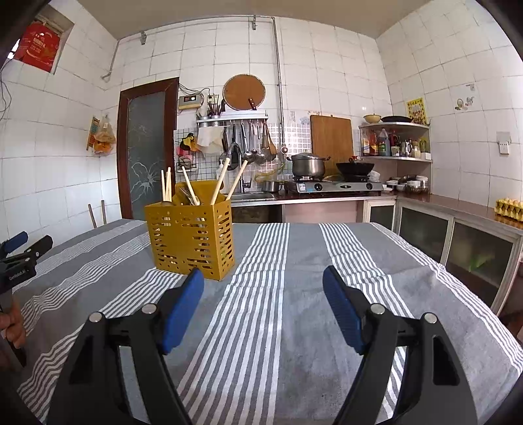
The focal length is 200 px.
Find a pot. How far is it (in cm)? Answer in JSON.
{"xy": [309, 165], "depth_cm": 133.2}
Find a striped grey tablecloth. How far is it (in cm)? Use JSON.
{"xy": [294, 262], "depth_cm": 37.6}
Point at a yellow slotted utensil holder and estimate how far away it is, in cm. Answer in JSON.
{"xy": [193, 240], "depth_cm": 32.2}
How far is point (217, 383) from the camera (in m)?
0.130
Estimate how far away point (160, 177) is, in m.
1.611
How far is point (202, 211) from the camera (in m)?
0.307
